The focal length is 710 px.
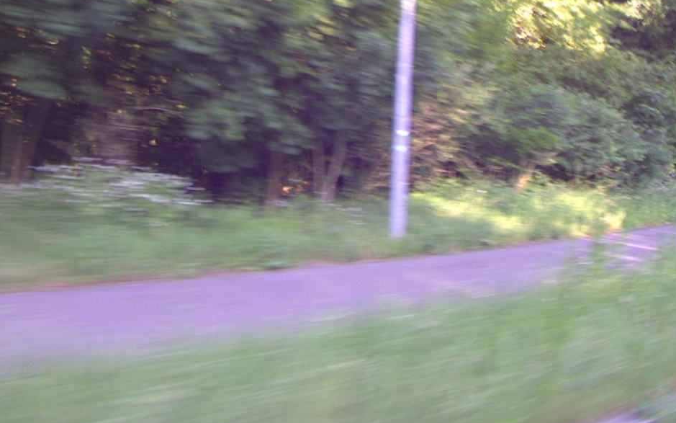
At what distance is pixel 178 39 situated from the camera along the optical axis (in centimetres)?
783

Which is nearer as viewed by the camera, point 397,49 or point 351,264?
point 351,264

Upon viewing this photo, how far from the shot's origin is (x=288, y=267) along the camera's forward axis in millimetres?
8049

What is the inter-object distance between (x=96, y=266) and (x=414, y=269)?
3.54 m

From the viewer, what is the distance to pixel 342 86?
442 inches

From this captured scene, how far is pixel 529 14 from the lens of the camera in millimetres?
20927

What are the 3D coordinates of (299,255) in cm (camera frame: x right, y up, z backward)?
(-47, -49, -853)

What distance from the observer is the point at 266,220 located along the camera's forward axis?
31.3 feet

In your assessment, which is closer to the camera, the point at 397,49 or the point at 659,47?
the point at 397,49

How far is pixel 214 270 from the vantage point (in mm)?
7726

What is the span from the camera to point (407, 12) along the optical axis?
990 centimetres

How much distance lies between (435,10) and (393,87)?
120 cm

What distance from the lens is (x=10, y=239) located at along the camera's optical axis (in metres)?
7.48

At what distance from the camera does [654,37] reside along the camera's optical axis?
2466cm

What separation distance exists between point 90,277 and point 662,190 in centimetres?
1663

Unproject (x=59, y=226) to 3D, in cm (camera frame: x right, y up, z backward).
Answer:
(-315, -17, -788)

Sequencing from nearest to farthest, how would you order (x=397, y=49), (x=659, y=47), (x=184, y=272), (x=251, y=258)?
1. (x=184, y=272)
2. (x=251, y=258)
3. (x=397, y=49)
4. (x=659, y=47)

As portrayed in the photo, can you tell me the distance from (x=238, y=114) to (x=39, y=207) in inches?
110

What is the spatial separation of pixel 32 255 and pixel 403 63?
17.8 feet

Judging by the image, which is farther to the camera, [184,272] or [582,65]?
[582,65]

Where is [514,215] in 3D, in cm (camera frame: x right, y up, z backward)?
(291, -5, -1219)

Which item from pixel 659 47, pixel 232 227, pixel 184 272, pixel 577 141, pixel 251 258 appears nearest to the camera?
pixel 184 272

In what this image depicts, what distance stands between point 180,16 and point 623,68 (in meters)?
18.9
